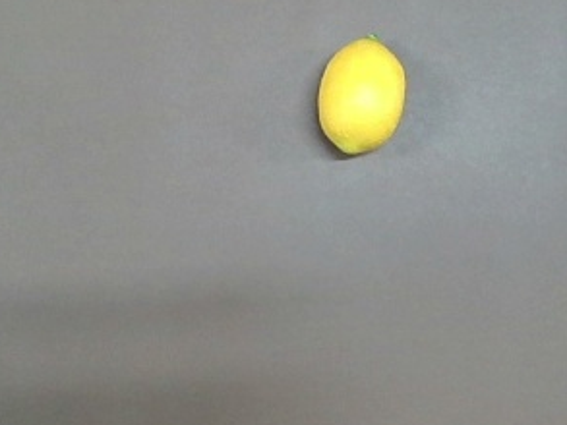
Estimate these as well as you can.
I'm about to grab the lemon at x=362, y=95. How wide is it (inches)? Just the number.
2.5
